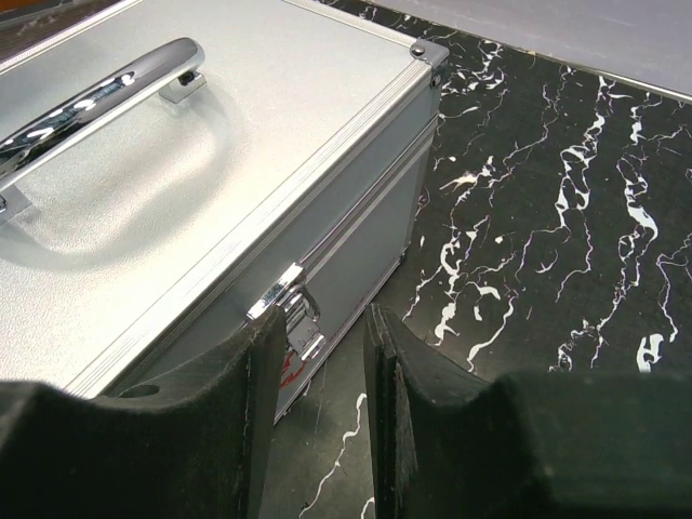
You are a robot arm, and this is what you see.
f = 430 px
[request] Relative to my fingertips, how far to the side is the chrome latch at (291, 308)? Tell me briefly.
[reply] Approximately 12 millimeters left.
